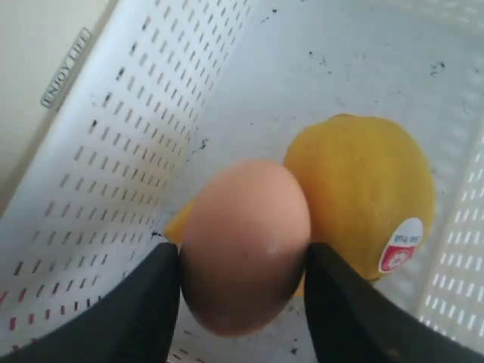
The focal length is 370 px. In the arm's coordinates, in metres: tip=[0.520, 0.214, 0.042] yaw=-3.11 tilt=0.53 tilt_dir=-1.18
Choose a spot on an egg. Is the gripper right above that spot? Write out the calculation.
Egg: pixel (246, 220)
Where the gripper would land: (238, 265)
Gap right in the image ≈ 0.004 m
Gap up in the image ≈ 0.015 m
Image right, in the arm's axes = (cos(yaw), sin(yaw)) = (cos(-3.11), sin(-3.11)) = (-1.000, -0.032)
Image up, in the arm's axes = (-sin(yaw), cos(yaw)) = (0.032, -1.000)
Move = gap right * image right + gap up * image up = 0.004 * (-1.000, -0.032) + 0.015 * (0.032, -1.000) = (-0.004, -0.015) m
Goal = tip + move = (0.520, 0.214) + (-0.004, -0.015) = (0.516, 0.199) m
Distance to move = sqrt((-0.004)^2 + (-0.015)^2) = 0.016 m
Lined up (within 0.02 m)? 0.016 < 0.02, so yes
